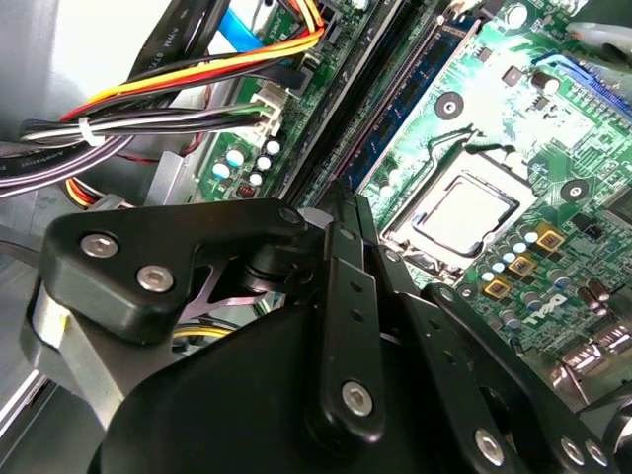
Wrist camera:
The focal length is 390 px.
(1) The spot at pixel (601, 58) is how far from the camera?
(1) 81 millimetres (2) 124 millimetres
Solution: (2)
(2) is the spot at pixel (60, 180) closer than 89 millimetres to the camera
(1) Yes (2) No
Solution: (2)
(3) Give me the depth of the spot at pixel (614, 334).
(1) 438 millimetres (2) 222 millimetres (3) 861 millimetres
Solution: (2)
